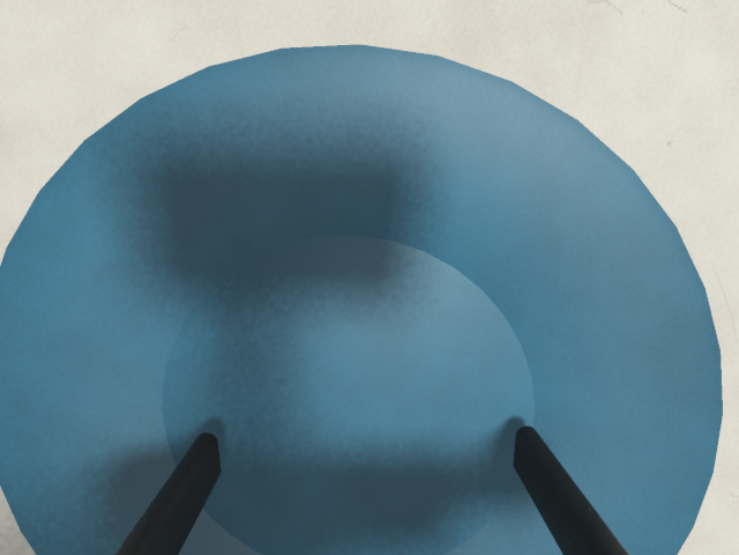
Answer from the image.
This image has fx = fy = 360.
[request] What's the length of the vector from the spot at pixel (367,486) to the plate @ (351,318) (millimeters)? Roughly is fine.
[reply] About 57 mm, straight-line.
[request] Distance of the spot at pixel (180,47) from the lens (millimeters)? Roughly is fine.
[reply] Depth: 100 mm.
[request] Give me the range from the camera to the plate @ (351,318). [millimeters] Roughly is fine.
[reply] I'd say 106 mm.
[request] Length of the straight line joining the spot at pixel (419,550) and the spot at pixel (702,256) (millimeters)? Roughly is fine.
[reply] That's roughly 128 mm.
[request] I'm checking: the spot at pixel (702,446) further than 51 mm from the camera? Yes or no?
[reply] yes
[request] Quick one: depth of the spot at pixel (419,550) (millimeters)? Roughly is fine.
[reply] About 121 mm.
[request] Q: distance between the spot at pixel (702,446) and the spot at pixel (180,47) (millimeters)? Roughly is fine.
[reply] About 180 mm.
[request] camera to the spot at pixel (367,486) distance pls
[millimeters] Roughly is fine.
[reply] Looks like 116 mm.
